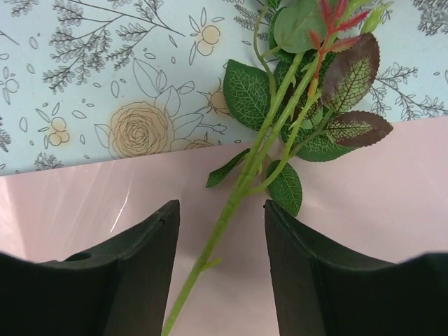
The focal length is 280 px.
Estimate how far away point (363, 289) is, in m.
0.048
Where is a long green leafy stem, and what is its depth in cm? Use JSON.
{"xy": [316, 119], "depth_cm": 14.2}
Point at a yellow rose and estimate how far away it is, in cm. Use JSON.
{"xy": [142, 129], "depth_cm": 16.5}
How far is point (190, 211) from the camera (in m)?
0.167
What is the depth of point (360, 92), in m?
0.133
